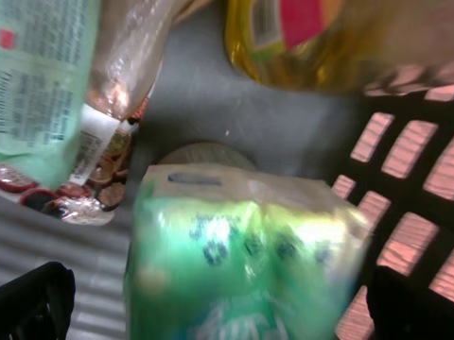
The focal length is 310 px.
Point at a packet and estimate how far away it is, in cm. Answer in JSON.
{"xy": [249, 245], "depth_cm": 6.3}
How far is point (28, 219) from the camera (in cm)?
16.9
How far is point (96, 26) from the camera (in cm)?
10.7
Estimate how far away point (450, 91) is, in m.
0.125
